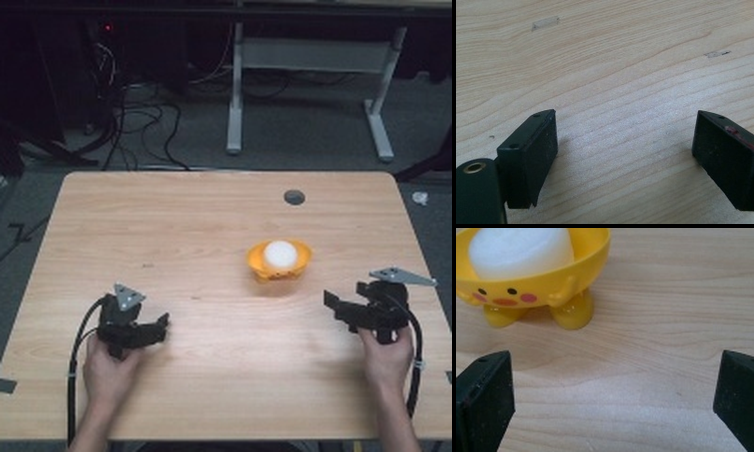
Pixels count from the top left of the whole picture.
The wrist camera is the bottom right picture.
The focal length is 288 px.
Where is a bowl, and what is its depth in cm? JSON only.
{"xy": [552, 285], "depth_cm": 16.6}
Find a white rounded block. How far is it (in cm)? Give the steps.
Location: (521, 241)
Edges: (470, 256), (568, 232)
Span in pixels = sqrt((568 - 470)^2 + (256 - 232)^2) = 101 px
True span: about 6.3 cm
Depth = focal length * true span / span in pixels = 288 * 6.3 / 101 = 18.0 cm
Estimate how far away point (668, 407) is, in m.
0.159
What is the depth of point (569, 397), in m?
0.176
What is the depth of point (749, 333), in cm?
17.4
